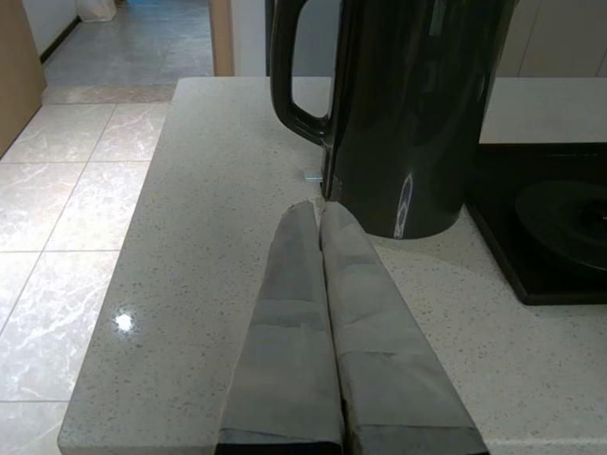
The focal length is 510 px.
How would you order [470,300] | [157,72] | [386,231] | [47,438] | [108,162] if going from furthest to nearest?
[157,72], [108,162], [47,438], [386,231], [470,300]

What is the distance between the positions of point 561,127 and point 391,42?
40.0cm

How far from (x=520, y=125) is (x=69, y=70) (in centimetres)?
329.5

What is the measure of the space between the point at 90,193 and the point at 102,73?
1509mm

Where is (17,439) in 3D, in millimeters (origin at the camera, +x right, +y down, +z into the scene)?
(-712, 529, 1203)

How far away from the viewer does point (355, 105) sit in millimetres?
438

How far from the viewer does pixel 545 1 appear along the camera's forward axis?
182.3 centimetres

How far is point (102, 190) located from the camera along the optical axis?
2102 mm

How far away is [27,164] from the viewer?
7.398ft

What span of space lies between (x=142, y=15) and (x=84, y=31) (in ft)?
1.856

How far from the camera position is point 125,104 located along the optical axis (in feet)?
9.233

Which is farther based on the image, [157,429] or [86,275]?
[86,275]

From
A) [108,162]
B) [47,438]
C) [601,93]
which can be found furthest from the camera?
[108,162]

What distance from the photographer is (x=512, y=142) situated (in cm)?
65.4

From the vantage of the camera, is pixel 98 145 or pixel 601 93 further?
pixel 98 145

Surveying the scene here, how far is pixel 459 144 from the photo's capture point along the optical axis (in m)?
0.442

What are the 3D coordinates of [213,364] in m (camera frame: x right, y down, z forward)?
(-0.065, 0.100, 0.364)

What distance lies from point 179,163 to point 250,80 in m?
0.251

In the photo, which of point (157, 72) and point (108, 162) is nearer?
point (108, 162)

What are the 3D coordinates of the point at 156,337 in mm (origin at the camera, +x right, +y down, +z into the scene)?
(-113, 84, 381)

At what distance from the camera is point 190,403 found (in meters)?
0.338

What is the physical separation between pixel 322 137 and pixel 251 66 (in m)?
1.717

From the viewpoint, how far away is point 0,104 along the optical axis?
2.303 metres
